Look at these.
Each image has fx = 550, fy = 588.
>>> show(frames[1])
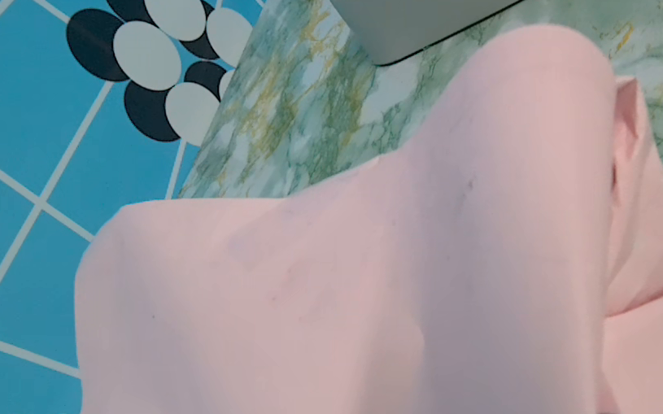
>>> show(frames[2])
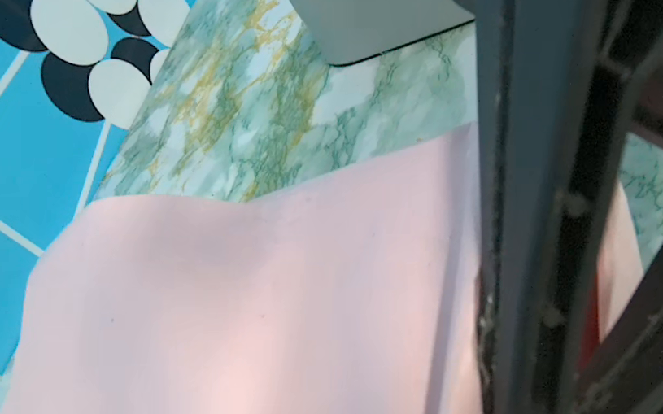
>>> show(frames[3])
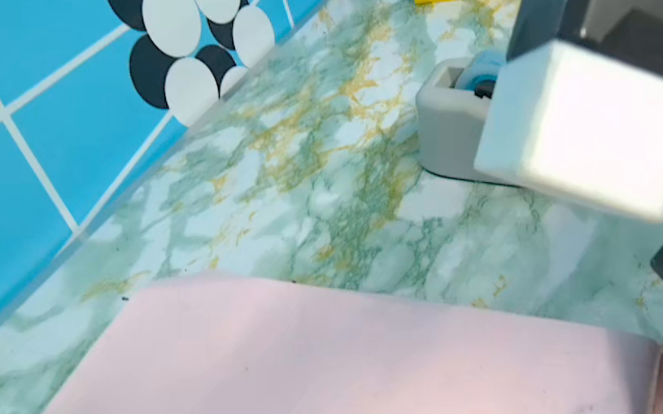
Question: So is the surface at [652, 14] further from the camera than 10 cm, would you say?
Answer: No

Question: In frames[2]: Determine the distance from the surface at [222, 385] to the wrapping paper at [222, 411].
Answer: 0.6 cm

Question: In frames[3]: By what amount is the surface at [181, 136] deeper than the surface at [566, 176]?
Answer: 43.9 cm

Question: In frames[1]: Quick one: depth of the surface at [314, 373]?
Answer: 12.4 cm

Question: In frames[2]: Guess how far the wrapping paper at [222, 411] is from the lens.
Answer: 13.8 cm

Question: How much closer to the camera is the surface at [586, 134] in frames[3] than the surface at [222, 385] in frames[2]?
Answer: 5.9 cm

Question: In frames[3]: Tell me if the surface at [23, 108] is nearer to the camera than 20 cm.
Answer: No

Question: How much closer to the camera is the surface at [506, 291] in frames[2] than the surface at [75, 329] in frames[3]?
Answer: 27.8 cm

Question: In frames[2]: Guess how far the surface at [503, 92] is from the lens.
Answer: 7.8 cm

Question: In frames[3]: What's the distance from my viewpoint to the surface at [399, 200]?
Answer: 34.9 cm

